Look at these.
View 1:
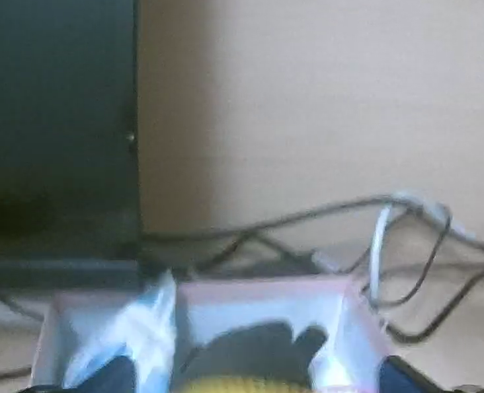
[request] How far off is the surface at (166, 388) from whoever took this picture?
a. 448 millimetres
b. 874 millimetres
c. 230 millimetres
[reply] c. 230 millimetres
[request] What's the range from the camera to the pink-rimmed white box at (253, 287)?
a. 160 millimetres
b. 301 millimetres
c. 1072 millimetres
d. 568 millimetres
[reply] b. 301 millimetres
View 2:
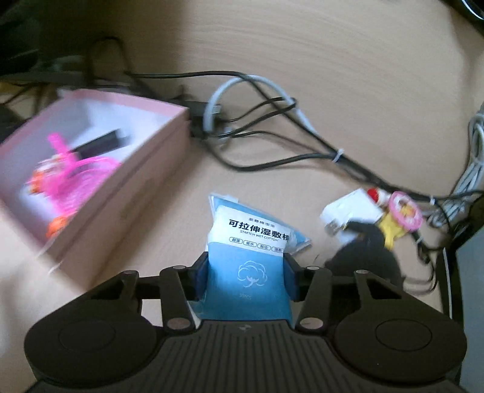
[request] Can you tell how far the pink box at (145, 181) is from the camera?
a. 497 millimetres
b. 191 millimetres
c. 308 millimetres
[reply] b. 191 millimetres
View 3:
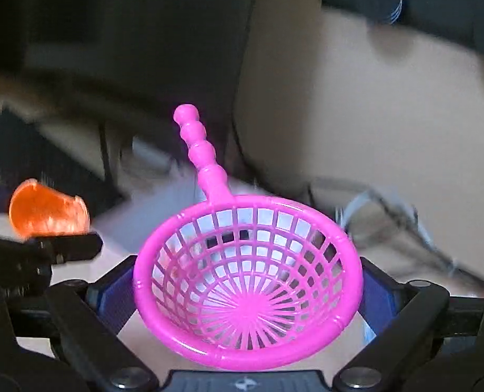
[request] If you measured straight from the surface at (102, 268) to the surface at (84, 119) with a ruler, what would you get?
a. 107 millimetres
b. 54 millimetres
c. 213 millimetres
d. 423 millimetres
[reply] d. 423 millimetres
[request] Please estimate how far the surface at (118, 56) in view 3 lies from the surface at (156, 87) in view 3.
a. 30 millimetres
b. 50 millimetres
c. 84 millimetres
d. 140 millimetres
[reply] c. 84 millimetres
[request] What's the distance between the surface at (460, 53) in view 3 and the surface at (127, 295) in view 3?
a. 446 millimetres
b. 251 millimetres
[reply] a. 446 millimetres
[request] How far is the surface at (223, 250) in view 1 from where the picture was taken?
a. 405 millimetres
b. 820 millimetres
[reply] a. 405 millimetres
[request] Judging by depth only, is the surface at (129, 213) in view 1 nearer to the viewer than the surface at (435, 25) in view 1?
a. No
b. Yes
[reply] b. Yes
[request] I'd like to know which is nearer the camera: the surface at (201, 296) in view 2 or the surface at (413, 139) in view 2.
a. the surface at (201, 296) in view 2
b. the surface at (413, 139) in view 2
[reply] a. the surface at (201, 296) in view 2
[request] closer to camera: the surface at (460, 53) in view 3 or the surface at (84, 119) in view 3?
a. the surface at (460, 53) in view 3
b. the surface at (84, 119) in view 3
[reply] a. the surface at (460, 53) in view 3
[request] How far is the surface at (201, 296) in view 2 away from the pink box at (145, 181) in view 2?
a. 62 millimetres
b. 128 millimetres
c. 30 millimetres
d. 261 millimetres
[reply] b. 128 millimetres
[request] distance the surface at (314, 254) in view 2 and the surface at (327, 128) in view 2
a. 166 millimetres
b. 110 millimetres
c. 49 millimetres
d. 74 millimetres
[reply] a. 166 millimetres
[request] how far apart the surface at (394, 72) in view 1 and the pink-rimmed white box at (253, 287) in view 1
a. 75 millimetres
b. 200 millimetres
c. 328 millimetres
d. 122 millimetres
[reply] b. 200 millimetres
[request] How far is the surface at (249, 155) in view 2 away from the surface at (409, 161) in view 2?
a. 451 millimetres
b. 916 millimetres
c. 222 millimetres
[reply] c. 222 millimetres
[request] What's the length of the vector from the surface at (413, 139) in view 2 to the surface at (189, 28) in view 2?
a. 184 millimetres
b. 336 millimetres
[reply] b. 336 millimetres
